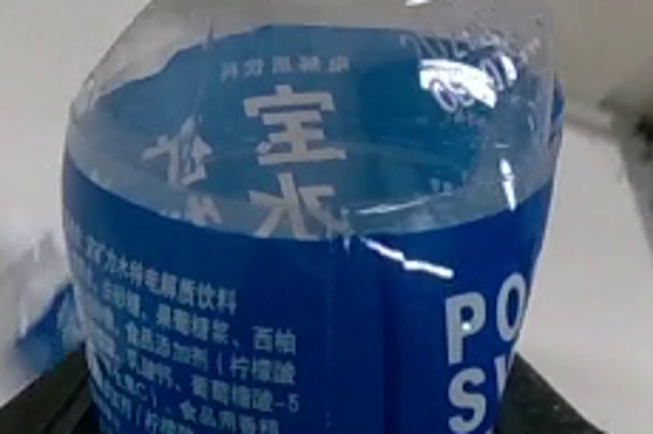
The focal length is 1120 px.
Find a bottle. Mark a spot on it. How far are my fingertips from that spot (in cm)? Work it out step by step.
Where the fingertips would meet: at (302, 352), depth ≈ 14.9 cm
Bottle: at (310, 302), depth ≈ 9.0 cm
Forward = object depth - fingertip depth = 9.0 - 14.9 = -5.9 cm
Right of the fingertips ≈ 0.3 cm
Down from the fingertips ≈ -1.1 cm
Distance = √(forward² + right² + down²) = √((-5.9)² + 0.3² + (-1.1)²) = 6.0 cm
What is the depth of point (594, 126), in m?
0.939
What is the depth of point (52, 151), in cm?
59.4
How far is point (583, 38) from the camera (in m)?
0.896
